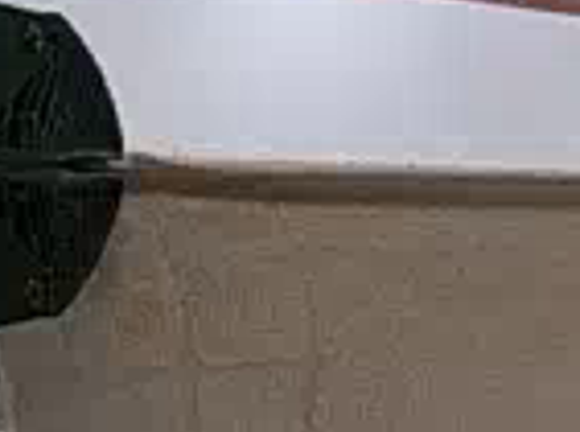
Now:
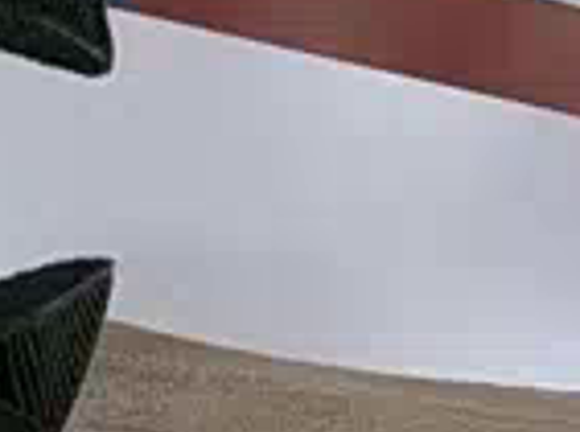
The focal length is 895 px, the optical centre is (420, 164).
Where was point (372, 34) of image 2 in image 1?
out of view
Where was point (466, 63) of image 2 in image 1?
hidden
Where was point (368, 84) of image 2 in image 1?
out of view
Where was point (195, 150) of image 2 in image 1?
[151, 44]
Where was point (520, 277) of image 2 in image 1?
[416, 112]
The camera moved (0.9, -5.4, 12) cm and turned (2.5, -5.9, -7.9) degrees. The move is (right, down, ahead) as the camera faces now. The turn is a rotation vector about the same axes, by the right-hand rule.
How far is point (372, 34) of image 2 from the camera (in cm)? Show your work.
In image 1: out of view, so can't triangulate
Depth by eye ≈ 244.5 cm
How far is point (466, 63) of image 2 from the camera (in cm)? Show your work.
In image 1: hidden, so can't triangulate
Depth by eye ≈ 250.4 cm
